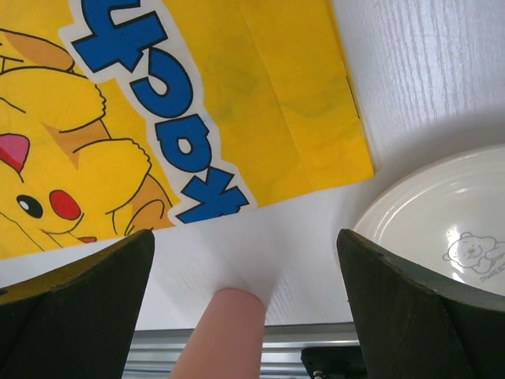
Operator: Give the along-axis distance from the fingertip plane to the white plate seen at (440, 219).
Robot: The white plate seen at (440, 219): 4.4 cm.
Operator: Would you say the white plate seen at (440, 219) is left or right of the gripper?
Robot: Looks like right.
